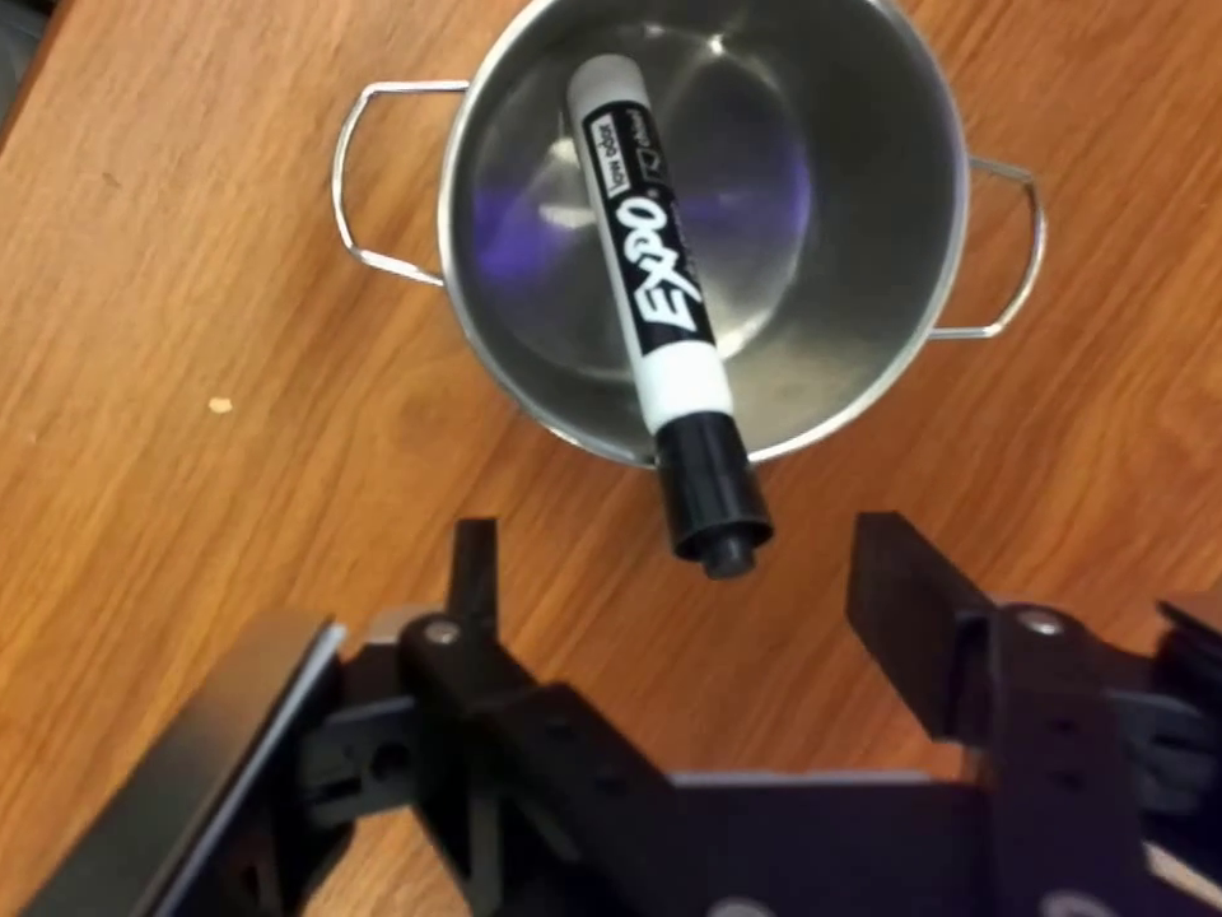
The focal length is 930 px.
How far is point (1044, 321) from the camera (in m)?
0.245
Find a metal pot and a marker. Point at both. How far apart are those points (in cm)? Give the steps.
Metal pot: pixel (798, 87), depth: about 20.5 cm
Marker: pixel (685, 399), depth: about 17.0 cm
Offset across the image: about 7.7 cm
Depth offset = 20.5 - 17.0 = 3.5 cm
Distance = sqrt(offset across the image^2 + depth offset^2) = sqrt(7.7^2 + 3.5^2) = 8.5 cm
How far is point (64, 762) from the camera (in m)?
0.263
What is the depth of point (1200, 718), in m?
0.115
